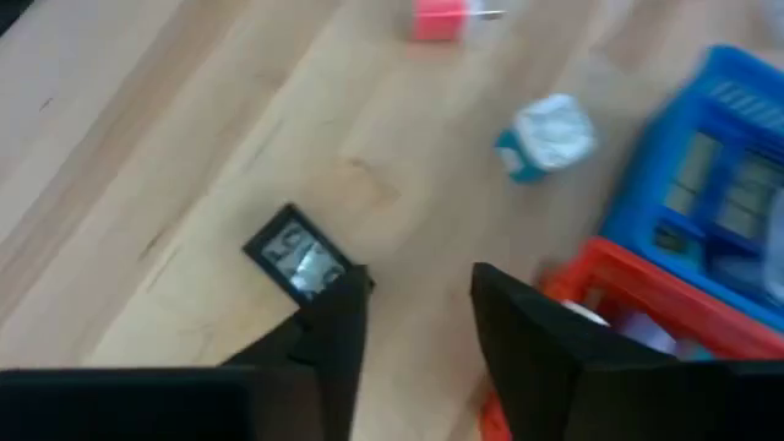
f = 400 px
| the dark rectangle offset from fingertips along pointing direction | 9 cm. |
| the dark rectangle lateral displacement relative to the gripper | 6 cm to the left. |
